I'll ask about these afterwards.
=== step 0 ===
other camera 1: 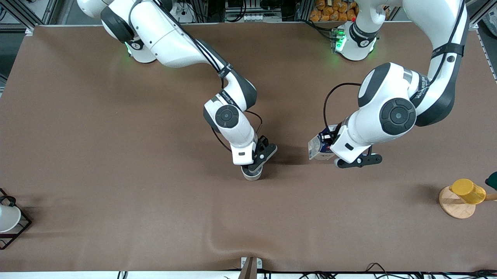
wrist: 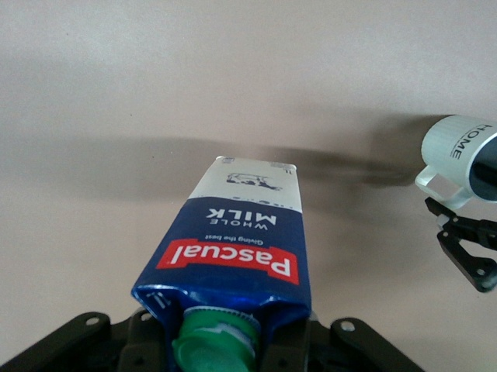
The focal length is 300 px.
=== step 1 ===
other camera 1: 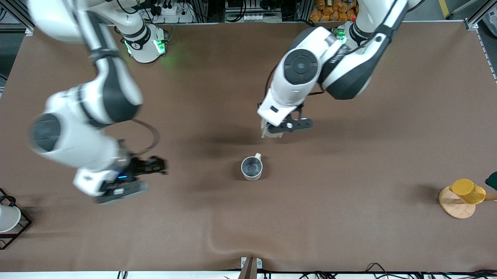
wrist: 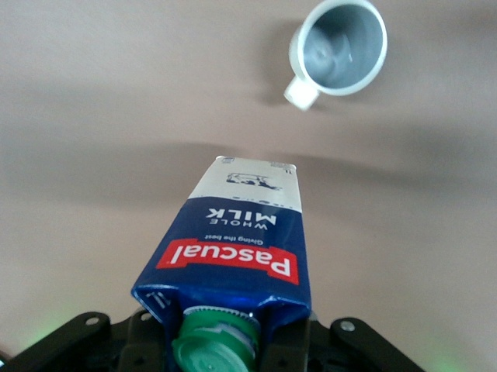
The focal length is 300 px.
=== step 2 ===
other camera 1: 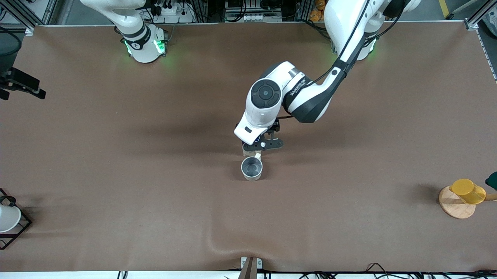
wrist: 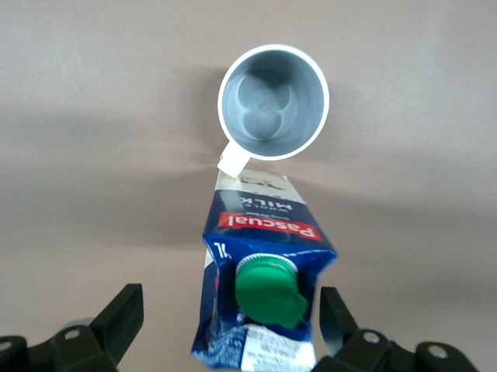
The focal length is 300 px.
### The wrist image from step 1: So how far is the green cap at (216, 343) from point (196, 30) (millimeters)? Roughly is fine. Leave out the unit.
358

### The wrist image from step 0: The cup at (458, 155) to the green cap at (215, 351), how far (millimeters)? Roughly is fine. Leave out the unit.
331

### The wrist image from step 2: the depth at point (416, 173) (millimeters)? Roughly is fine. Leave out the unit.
334

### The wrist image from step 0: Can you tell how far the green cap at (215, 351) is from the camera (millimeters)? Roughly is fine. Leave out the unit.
100

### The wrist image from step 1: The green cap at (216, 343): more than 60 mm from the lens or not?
yes

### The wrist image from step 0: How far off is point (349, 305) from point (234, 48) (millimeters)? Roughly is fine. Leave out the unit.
421

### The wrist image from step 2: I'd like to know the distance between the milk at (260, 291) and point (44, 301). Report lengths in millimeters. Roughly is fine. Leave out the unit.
343

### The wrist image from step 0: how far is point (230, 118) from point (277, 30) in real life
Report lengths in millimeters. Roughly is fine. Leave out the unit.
114

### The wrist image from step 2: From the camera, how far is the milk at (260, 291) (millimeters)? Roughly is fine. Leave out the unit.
145

